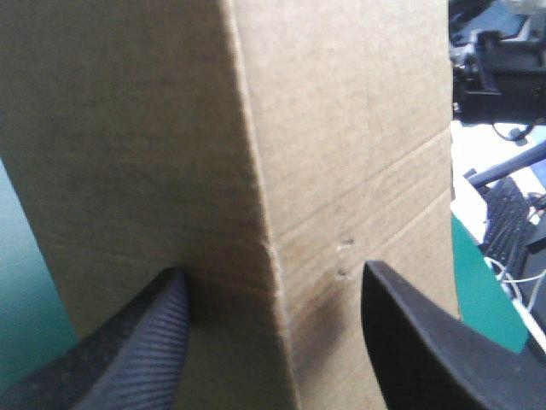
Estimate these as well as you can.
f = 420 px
Tell me the distance from the viewpoint to the surface at <350, 326>.
A) 22.4 cm
B) 13.3 cm
B
What's the depth to the surface at <446, 115>?
A) 39.3 cm
B) 17.9 cm
B
Find the depth of the surface at <421, 53>.
A) 31.0 cm
B) 7.8 cm
C) 3.9 cm
D) 15.5 cm
D
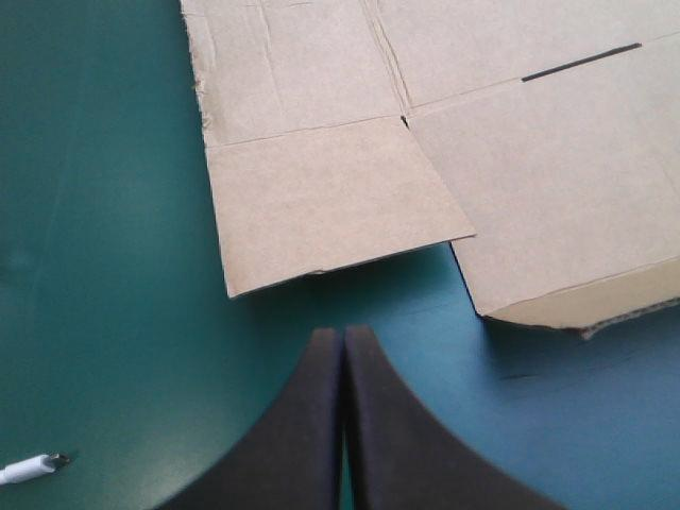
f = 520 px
Tell me the distance from the viewpoint to the surface at <37, 286>.
A) 26.1 cm
B) 44.1 cm
A
What's the depth to the surface at <432, 44>?
A) 28.4 cm
B) 182.8 cm
C) 98.2 cm
D) 52.8 cm
A
Find the depth of the surface at <89, 21>.
A) 32.2 cm
B) 62.8 cm
A
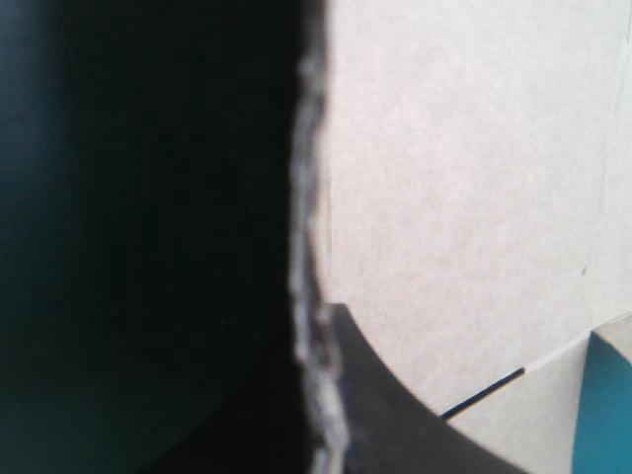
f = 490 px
Tell me the distance from the viewpoint to the surface at <597, 383>.
A) 26.3 cm
B) 42.1 cm
A
What's the depth to the surface at <287, 407>?
A) 1.6 cm
B) 4.5 cm
C) 2.6 cm
D) 7.5 cm
D
Find the depth of the surface at <630, 116>.
A) 14.2 cm
B) 23.9 cm
B
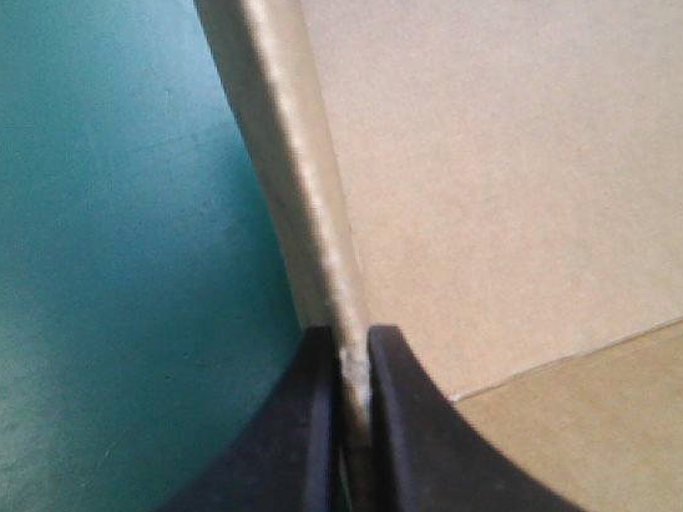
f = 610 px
Tell me the distance from the viewpoint to the surface at <69, 334>.
A) 48.1 cm
B) 78.7 cm
C) 17.9 cm
D) 29.4 cm
D
What's the depth to the surface at <504, 490>?
A) 13.6 cm
B) 3.4 cm
C) 6.8 cm
C
Find the depth of the surface at <10, 323>.
A) 68.4 cm
B) 44.5 cm
C) 29.0 cm
C
